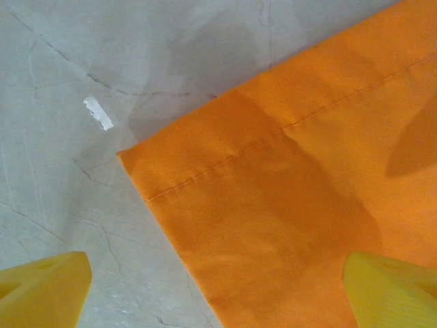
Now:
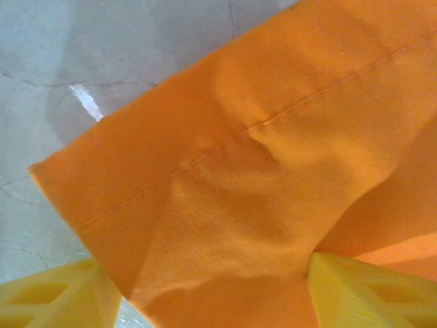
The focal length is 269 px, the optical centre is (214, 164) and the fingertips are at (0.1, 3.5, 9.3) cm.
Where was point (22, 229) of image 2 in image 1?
[94, 206]
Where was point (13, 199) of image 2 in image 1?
[91, 181]
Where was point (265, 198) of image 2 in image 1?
[293, 184]
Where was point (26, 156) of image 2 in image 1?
[109, 147]
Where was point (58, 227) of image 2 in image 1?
[123, 206]
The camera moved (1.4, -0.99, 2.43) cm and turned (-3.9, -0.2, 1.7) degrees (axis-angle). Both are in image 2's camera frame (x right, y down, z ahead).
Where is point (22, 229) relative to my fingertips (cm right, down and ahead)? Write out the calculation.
In image 1: (94, 206)
Lens distortion: small
Without the rotation = (94, 206) rotated by (3.9, 0.2, -1.7) degrees = (97, 191)
Disparity in x = 97 - 22 = 75 px
Pixels from centre = 97 - 214 = -117 px
Depth = (focal length × move right - pixels from centre × move ahead) / disparity = (269 × 1.4 - (-117) × 2.43) / 75 = (376.6 - (-284.31)) / 75 = 660.91 / 75 = 8.8 cm
Right of the camera = (x - centre x) × depth / focal length = (22 - 214) × 8.8 / 269 = -6.3 cm
Down from the camera = (y - centre y) × depth / focal length = (229 - 164) × 8.8 / 269 = 2.1 cm
From the fingertips = (right, down, depth) - fingertips = (-6.3, 2.1, 8.8) - (0.1, 3.5, 9.3) = (-6.4, -1.4, -0.5) cm
Between the fingers? no
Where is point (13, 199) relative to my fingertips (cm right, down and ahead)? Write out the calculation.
In image 1: (91, 181)
Lens distortion: small
Without the rotation = (91, 181) rotated by (3.9, 0.2, -1.7) degrees = (93, 166)
Disparity in x = 93 - 13 = 80 px
Pixels from centre = 93 - 214 = -121 px
Depth = (focal length × move right - pixels from centre × move ahead) / disparity = (269 × 1.4 - (-121) × 2.43) / 80 = (376.6 - (-294.03)) / 80 = 670.63 / 80 = 8.4 cm
Right of the camera = (x - centre x) × depth / focal length = (13 - 214) × 8.4 / 269 = -6.3 cm
Down from the camera = (y - centre y) × depth / focal length = (199 - 164) × 8.4 / 269 = 1.1 cm
From the fingertips = (right, down, depth) - fingertips = (-6.3, 1.1, 8.4) - (0.1, 3.5, 9.3) = (-6.4, -2.4, -0.9) cm
Between the fingers? no
